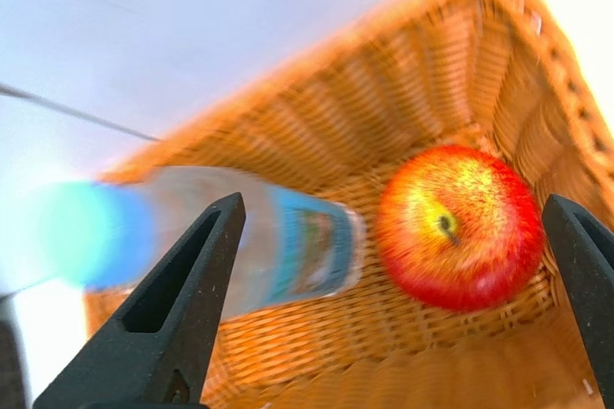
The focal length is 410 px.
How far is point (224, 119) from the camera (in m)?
0.224
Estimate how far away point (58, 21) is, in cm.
17.1
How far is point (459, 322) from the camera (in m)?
0.254
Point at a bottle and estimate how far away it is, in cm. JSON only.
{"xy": [112, 225], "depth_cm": 11.9}
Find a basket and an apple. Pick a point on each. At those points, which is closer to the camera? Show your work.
Basket: at (360, 367), depth ~ 27.3 cm
Apple: at (458, 222), depth ~ 19.5 cm
Compare the depths: 19.5 < 27.3
Closer: apple
